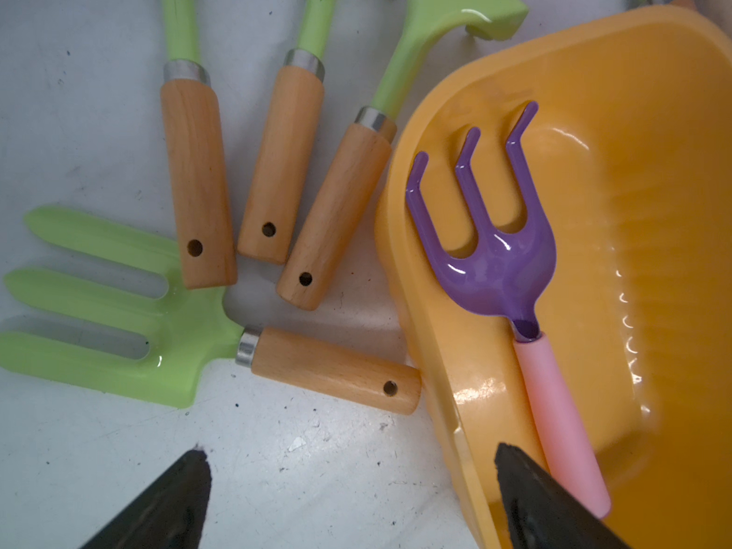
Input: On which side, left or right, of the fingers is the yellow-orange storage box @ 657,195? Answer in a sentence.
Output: I'd say right.
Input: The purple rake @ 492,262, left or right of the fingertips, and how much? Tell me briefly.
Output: From here, 0.080 m right.
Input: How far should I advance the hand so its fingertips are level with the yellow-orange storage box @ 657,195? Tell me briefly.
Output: Roughly 0.100 m ahead of the tips.
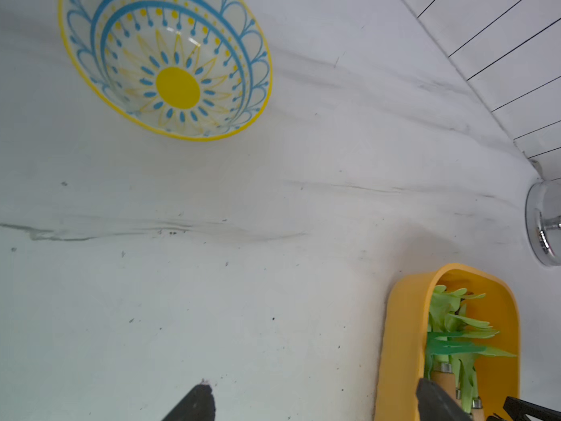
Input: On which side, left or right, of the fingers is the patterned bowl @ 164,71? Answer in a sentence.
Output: I'd say left.
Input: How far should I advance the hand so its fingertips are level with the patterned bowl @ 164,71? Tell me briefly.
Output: Roughly 0.185 m ahead of the tips.
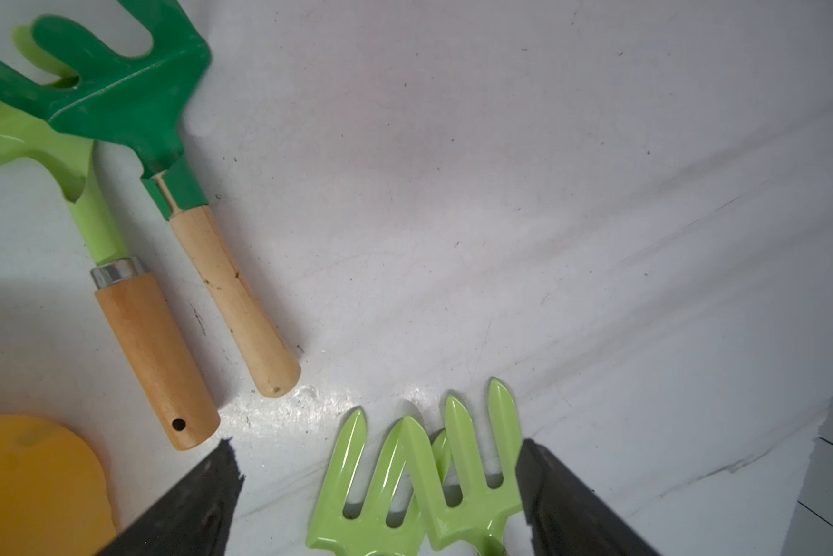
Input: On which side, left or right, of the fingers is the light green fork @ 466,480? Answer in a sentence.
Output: I'd say right.
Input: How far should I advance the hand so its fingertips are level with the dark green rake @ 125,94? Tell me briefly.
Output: Roughly 0.080 m ahead of the tips.
